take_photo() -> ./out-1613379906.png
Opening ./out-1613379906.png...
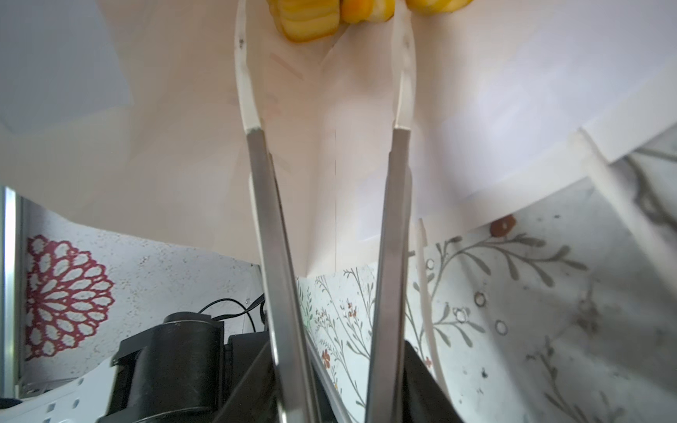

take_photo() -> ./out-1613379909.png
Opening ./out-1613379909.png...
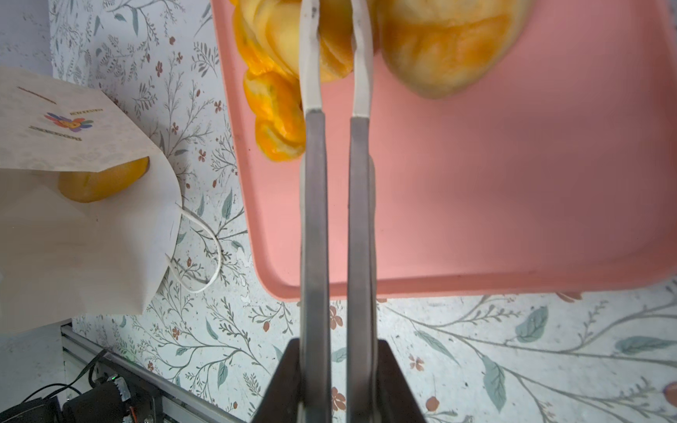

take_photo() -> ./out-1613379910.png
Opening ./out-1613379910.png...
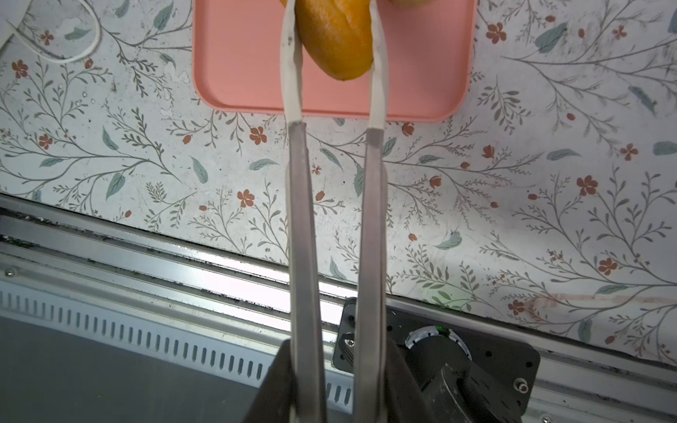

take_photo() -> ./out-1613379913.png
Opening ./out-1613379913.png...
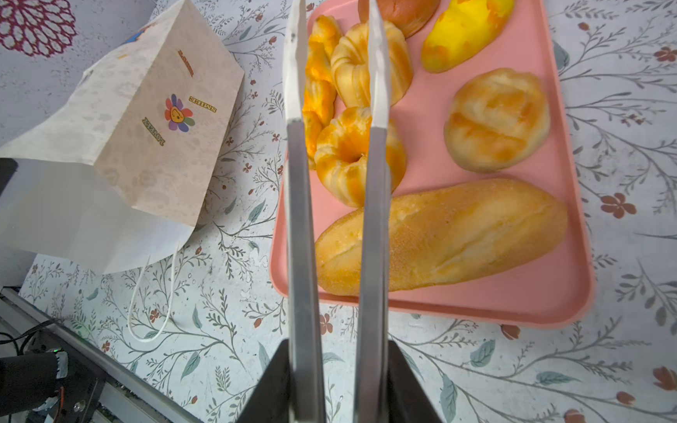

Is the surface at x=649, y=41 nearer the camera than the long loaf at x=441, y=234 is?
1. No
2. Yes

1. No

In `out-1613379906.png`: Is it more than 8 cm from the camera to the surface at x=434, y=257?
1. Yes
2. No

1. Yes

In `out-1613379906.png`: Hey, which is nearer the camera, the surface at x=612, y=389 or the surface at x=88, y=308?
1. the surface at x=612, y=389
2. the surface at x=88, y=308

1. the surface at x=612, y=389

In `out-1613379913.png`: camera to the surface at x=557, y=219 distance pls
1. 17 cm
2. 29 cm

1. 17 cm

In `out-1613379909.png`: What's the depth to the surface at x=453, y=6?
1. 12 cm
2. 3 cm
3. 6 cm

1. 12 cm

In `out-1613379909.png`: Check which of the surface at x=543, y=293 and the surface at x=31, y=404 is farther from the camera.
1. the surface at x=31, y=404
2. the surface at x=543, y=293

1. the surface at x=31, y=404

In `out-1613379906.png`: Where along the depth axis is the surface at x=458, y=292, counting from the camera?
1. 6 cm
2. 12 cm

2. 12 cm

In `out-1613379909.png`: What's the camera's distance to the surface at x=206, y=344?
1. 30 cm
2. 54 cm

1. 30 cm

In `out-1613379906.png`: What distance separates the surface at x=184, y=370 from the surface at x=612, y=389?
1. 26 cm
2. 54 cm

1. 26 cm

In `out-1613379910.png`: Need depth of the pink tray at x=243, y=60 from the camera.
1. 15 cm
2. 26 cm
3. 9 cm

2. 26 cm

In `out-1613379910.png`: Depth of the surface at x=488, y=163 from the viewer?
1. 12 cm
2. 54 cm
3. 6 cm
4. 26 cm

4. 26 cm

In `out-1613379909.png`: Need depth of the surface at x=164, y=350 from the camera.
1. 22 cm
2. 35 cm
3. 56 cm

2. 35 cm

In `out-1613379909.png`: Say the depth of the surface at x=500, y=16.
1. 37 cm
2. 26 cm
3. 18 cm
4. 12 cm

4. 12 cm

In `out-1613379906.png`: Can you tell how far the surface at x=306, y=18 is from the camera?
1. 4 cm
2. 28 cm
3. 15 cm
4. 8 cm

3. 15 cm

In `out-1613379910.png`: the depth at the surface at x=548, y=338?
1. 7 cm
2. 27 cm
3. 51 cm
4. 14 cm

2. 27 cm

